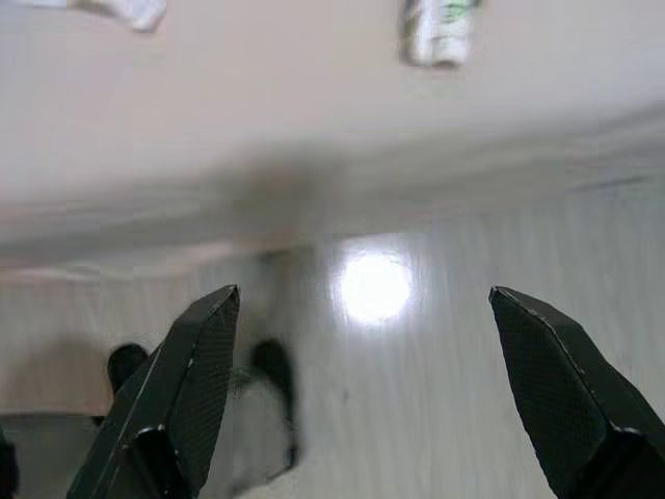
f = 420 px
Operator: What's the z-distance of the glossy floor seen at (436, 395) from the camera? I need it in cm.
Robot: 63.2 centimeters.
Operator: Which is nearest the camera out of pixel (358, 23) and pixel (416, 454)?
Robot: Pixel (358, 23).
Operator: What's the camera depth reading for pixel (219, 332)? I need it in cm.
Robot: 9.5 centimeters.
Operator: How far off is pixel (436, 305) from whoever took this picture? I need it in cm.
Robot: 64.2 centimeters.
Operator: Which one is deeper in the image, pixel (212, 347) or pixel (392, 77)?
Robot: Pixel (392, 77).
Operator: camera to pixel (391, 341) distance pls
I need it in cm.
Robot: 63.5 centimeters.
